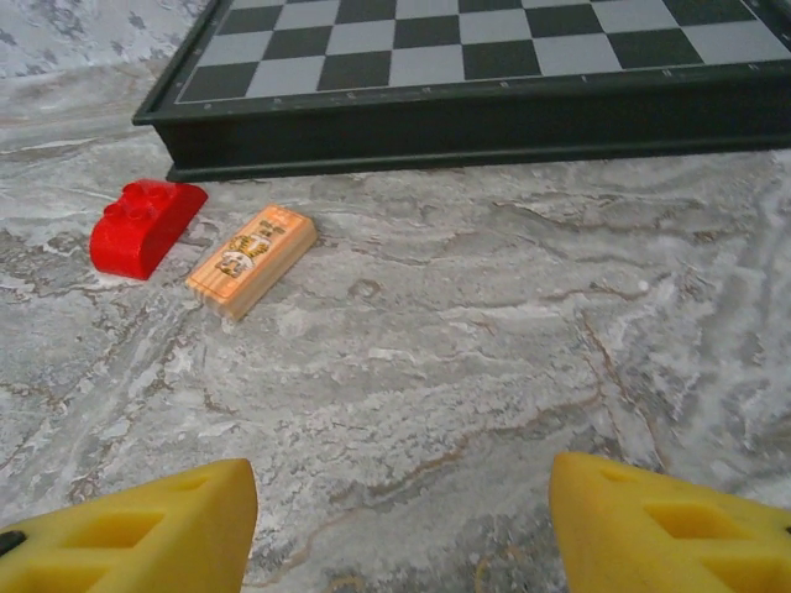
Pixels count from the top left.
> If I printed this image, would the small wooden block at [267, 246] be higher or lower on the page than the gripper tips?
Higher.
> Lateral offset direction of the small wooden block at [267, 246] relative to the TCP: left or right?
Left.
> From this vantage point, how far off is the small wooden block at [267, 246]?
228 millimeters.
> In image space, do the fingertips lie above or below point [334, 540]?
Above.
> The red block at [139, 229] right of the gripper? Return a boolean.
False
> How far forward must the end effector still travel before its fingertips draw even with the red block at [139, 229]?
161 millimeters.
